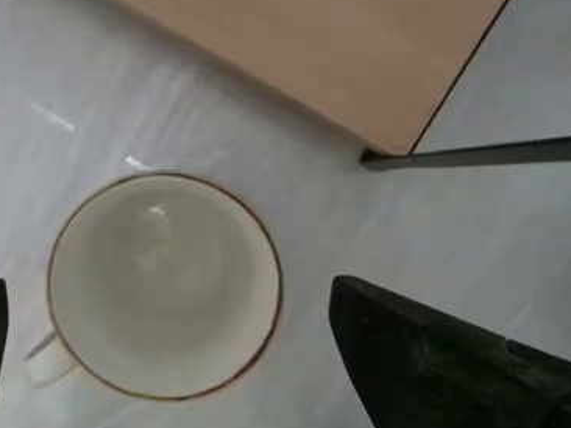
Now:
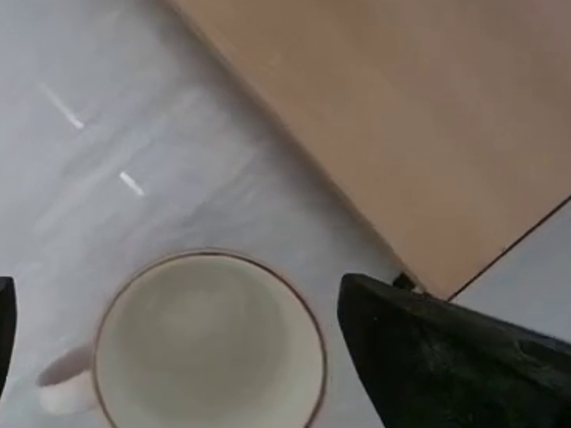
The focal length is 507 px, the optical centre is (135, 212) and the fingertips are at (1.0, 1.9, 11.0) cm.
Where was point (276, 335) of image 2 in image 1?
[240, 258]
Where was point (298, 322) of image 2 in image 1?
[254, 241]
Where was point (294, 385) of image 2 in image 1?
[257, 299]
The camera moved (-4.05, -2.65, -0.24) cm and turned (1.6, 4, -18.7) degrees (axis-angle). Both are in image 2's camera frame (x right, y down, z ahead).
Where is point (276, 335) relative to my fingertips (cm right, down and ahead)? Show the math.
Match in image 1: (240, 258)
Lens distortion: small
Without the rotation = (240, 258) rotated by (-1.6, -4, 18.7) degrees = (182, 297)
Disparity in x = 182 - 276 = -94 px
Pixels from centre = 182 - 135 = 47 px
Depth = (focal length × move right - pixels from centre × move ahead) / disparity = (507 × (-4.05) - 47 × (-0.24)) / (-94) = (-2053.35 - (-11.28)) / (-94) = -2042.07 / (-94) = 21.7 cm
Right of the camera = (x - centre x) × depth / focal length = (276 - 135) × 21.7 / 507 = 6.0 cm
Down from the camera = (y - centre y) × depth / focal length = (335 - 212) × 21.7 / 507 = 5.3 cm
From the fingertips = (right, down, depth) - fingertips = (6.0, 5.3, 21.7) - (1.0, 1.9, 11.0) = (5.0, 3.4, 10.7) cm
Would closing now pinch that exact spot? no
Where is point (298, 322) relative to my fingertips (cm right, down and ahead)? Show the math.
Match in image 1: (254, 241)
Lens distortion: small
Without the rotation = (254, 241) rotated by (-1.6, -4, 18.7) degrees = (200, 285)
Disparity in x = 200 - 298 = -98 px
Pixels from centre = 200 - 135 = 65 px
Depth = (focal length × move right - pixels from centre × move ahead) / disparity = (507 × (-4.05) - 65 × (-0.24)) / (-98) = (-2053.35 - (-15.6)) / (-98) = -2037.75 / (-98) = 20.8 cm
Right of the camera = (x - centre x) × depth / focal length = (298 - 135) × 20.8 / 507 = 6.7 cm
Down from the camera = (y - centre y) × depth / focal length = (322 - 212) × 20.8 / 507 = 4.5 cm
From the fingertips = (right, down, depth) - fingertips = (6.7, 4.5, 20.8) - (1.0, 1.9, 11.0) = (5.7, 2.6, 9.8) cm
Would closing now pinch that exact spot? no
